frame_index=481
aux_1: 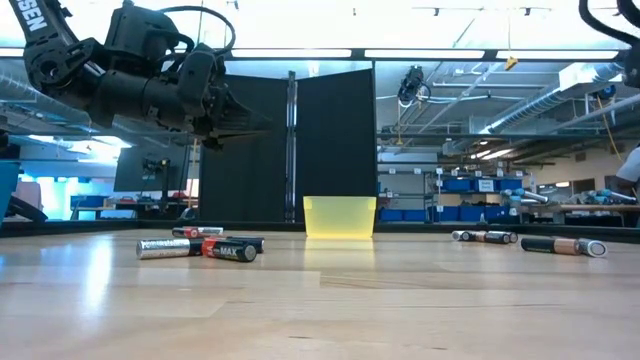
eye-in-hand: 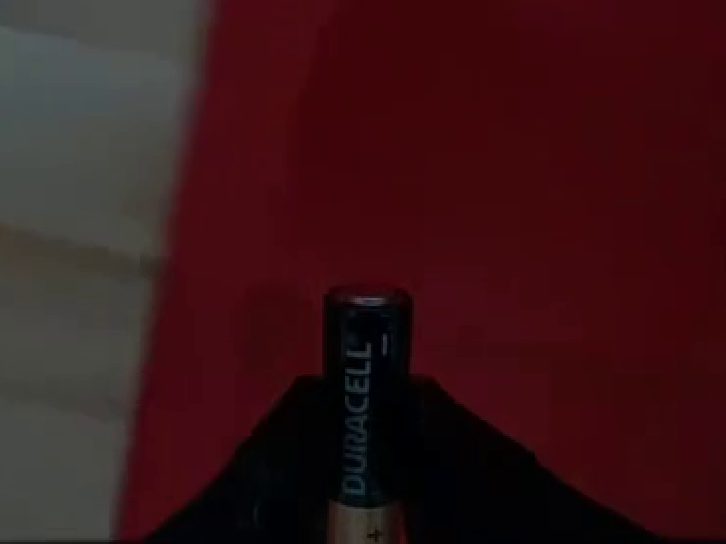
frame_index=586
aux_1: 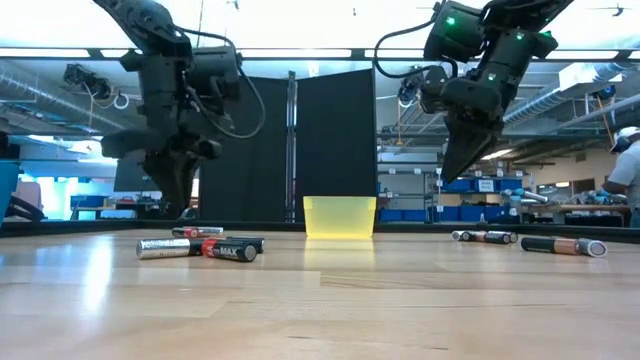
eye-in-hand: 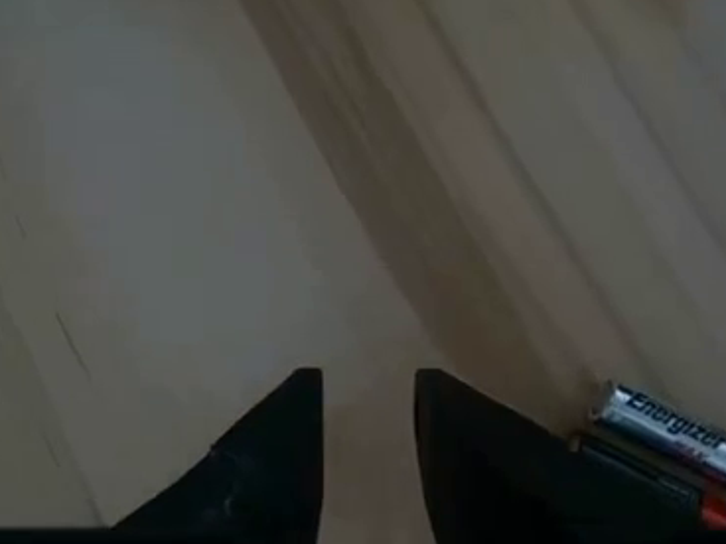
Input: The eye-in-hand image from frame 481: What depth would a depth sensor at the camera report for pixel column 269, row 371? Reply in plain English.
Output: It's roughly 15.7 centimetres from the lens.
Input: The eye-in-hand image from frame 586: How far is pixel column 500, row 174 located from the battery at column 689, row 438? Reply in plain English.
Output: Just about 8.8 centimetres.
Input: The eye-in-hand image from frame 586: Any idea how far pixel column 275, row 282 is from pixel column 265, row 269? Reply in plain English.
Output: approx 0.5 centimetres
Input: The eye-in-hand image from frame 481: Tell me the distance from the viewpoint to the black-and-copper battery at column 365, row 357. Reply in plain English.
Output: It's 9.3 centimetres away.
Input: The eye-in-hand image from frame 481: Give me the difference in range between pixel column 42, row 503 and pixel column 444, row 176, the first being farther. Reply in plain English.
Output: It's 2.9 centimetres farther away.
